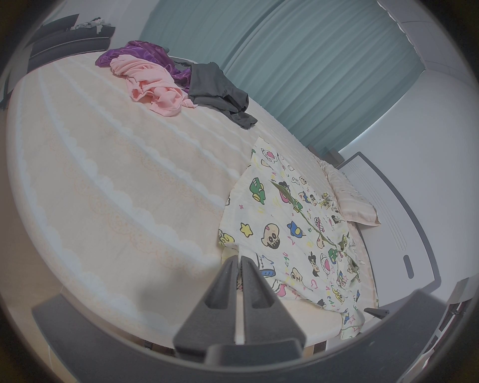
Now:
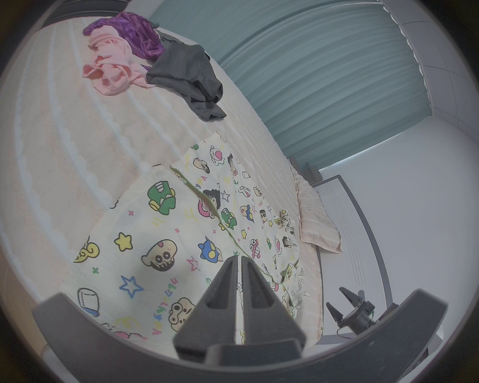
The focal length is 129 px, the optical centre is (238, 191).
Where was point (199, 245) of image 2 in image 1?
[288, 225]
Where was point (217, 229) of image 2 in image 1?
[294, 212]
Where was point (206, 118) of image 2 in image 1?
[247, 126]
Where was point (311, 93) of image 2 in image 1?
[312, 81]
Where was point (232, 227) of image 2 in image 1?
[301, 210]
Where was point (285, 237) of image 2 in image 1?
[333, 216]
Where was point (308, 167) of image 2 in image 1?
[328, 152]
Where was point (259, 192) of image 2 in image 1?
[304, 180]
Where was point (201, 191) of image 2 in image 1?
[277, 184]
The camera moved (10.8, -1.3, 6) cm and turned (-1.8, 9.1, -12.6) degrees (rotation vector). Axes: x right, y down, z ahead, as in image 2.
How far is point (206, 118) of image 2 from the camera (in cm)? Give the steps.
Same point in image 1: (247, 126)
Lens distortion: too large to triangulate
Depth ≈ 34.2 cm
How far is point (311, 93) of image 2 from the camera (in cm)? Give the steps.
Same point in image 1: (312, 81)
Lens distortion: too large to triangulate
Depth ≈ 105.4 cm
